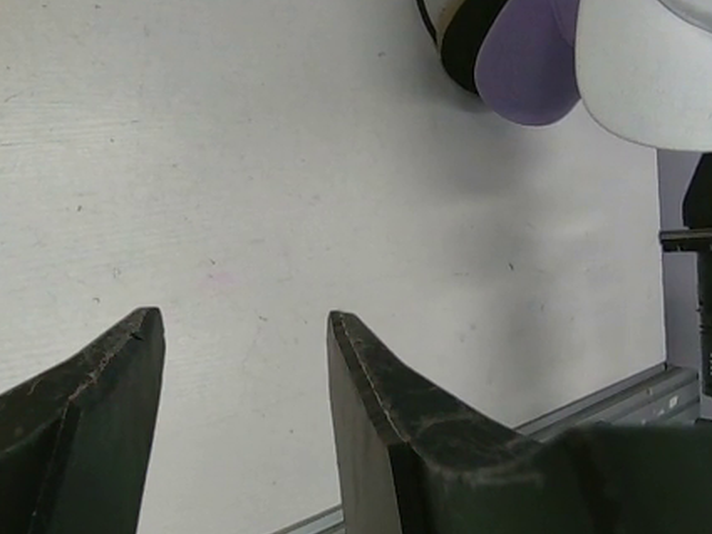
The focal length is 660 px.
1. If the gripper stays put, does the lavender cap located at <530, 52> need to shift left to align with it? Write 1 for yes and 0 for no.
1
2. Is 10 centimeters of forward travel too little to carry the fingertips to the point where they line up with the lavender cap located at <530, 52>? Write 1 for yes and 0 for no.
1
